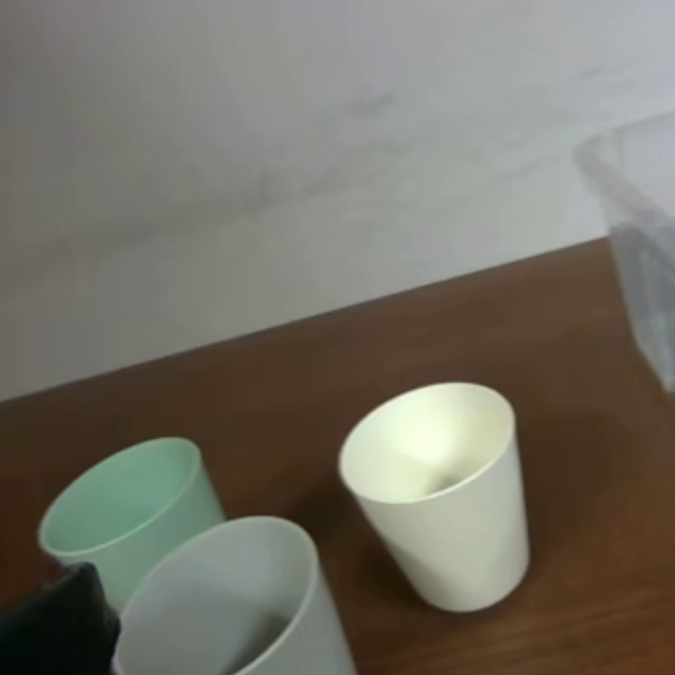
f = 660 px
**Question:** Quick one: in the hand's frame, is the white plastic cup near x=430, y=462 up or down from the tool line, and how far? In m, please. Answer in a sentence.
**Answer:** For the arm to point straight at the white plastic cup near x=430, y=462, its up/down shift in gripper coordinates is 0.11 metres down.

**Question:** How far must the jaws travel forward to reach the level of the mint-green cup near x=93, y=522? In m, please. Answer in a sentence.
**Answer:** For the fingertips to be even with the mint-green cup near x=93, y=522, the arm must advance 0.19 metres.

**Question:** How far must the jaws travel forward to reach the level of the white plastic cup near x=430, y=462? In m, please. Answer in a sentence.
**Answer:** For the fingertips to be even with the white plastic cup near x=430, y=462, the arm must advance 0.20 metres.

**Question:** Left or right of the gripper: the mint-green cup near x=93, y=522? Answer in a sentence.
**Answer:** The mint-green cup near x=93, y=522 lies to the gripper's left.

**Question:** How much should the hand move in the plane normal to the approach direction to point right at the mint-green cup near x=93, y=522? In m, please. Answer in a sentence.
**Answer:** To center the mint-green cup near x=93, y=522 on the tool axis, the gripper moves 0.17 metres left and 0.14 metres down.

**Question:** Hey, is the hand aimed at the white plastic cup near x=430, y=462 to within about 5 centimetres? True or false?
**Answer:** False.

